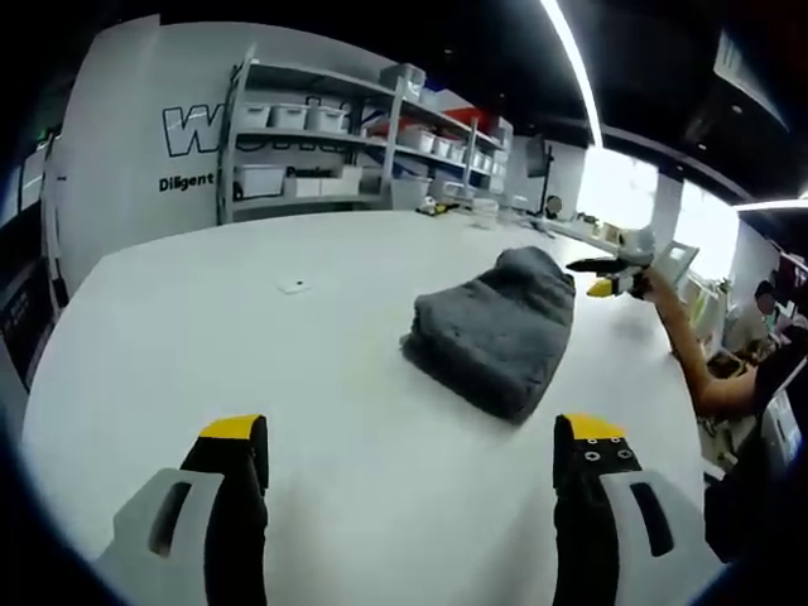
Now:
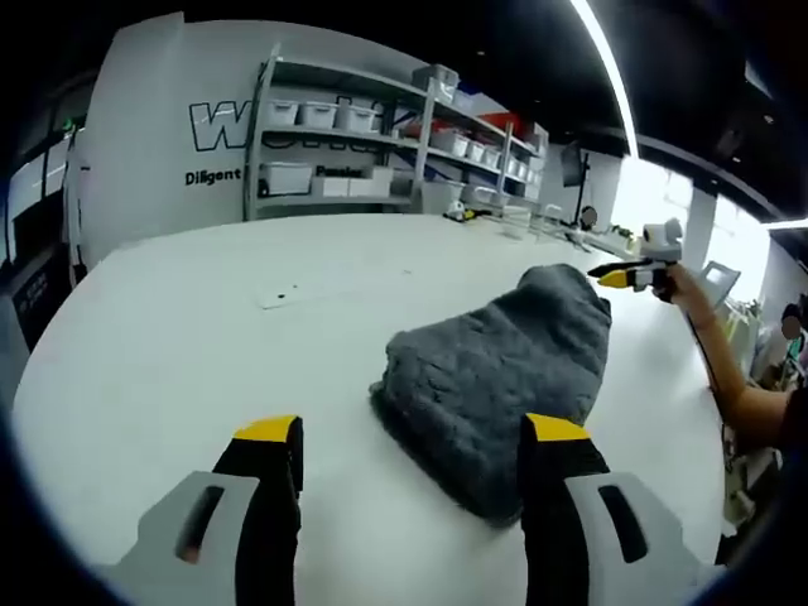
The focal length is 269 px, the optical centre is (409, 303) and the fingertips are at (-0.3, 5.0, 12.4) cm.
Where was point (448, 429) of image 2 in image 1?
[468, 351]
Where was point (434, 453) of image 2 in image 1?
[459, 369]
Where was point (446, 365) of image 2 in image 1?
[456, 315]
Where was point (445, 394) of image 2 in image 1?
[460, 332]
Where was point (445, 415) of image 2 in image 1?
[464, 343]
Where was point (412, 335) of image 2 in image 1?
[429, 296]
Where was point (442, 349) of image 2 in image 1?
[452, 305]
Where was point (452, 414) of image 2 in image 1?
[468, 343]
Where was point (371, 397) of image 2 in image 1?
[403, 346]
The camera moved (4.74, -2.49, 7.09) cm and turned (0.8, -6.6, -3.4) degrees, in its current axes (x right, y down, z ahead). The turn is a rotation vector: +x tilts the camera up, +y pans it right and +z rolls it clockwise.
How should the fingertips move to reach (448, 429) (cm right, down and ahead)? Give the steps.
Match in image 1: (468, 351)
Lens distortion: too large to triangulate
Depth ≈ 14.2 cm
Right of the camera ≈ 2.3 cm
Down from the camera ≈ 7.3 cm
Offset = (right, down, depth) - fingertips = (2.3, 7.3, 14.2) - (-0.3, 5.0, 12.4) = (2.6, 2.3, 1.8) cm
Between the fingers? no
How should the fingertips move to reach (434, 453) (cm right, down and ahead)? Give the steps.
Match in image 1: (459, 369)
Lens distortion: too large to triangulate
Depth ≈ 14.3 cm
Right of the camera ≈ 1.5 cm
Down from the camera ≈ 9.0 cm
Offset = (right, down, depth) - fingertips = (1.5, 9.0, 14.3) - (-0.3, 5.0, 12.4) = (1.8, 4.0, 1.9) cm
Between the fingers? no
